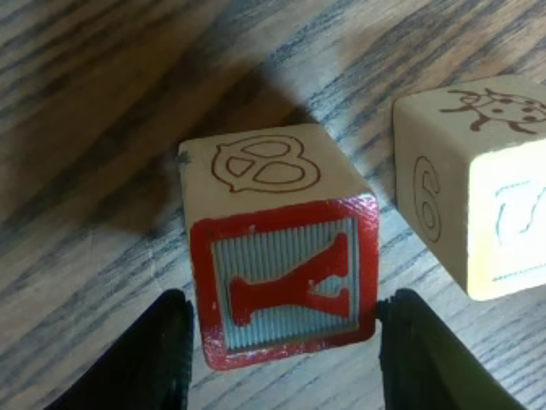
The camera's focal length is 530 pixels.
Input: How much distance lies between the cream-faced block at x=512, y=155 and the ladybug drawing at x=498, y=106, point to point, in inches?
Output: Approximately 0.6 in
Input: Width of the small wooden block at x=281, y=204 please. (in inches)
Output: Approximately 1.1 in
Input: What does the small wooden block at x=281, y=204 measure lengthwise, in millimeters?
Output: Approximately 41 mm
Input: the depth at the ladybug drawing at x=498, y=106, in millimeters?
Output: Approximately 97 mm
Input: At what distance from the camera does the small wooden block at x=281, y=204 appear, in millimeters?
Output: Approximately 81 mm
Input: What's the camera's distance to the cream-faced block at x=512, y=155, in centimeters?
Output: Approximately 8.4 cm
